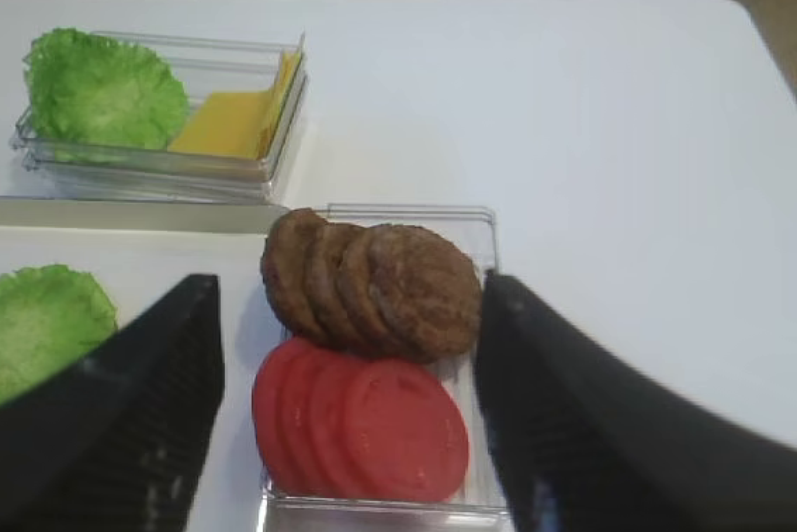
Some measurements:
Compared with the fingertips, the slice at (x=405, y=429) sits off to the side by 32 millimeters to the right.
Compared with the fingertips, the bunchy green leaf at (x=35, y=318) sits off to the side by 205 millimeters to the left.
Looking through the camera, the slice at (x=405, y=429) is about 382 millimeters away.
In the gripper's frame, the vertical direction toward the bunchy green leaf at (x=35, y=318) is down.
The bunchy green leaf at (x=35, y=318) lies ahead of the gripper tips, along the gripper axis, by 292 millimeters.
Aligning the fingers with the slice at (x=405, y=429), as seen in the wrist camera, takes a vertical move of 193 millimeters down.
